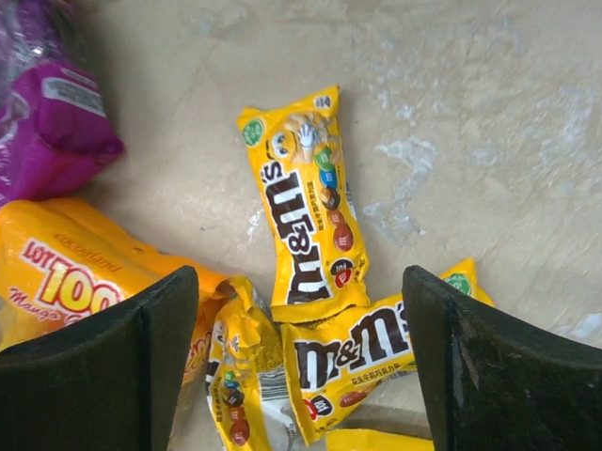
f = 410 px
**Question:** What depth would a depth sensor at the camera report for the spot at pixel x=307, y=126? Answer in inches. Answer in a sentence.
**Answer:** The spot at pixel x=307, y=126 is at a depth of 8.6 in.

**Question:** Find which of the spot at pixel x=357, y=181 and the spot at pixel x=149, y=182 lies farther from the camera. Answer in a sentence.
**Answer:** Of the spot at pixel x=357, y=181 and the spot at pixel x=149, y=182, the more remote from the camera is the spot at pixel x=149, y=182.

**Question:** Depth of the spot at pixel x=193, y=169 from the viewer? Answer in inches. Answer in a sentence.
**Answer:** The distance from the camera to the spot at pixel x=193, y=169 is 10.4 in.

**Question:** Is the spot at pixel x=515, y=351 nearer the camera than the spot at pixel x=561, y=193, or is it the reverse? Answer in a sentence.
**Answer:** Out of the spot at pixel x=515, y=351 and the spot at pixel x=561, y=193, closest to the camera is the spot at pixel x=515, y=351.

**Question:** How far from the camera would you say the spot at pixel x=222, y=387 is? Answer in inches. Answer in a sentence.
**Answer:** In camera coordinates, the spot at pixel x=222, y=387 has a depth of 9.0 in.

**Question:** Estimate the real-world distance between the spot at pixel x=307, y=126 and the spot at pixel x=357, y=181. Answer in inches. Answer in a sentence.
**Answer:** The real-world distance between the spot at pixel x=307, y=126 and the spot at pixel x=357, y=181 is approximately 1.7 in.

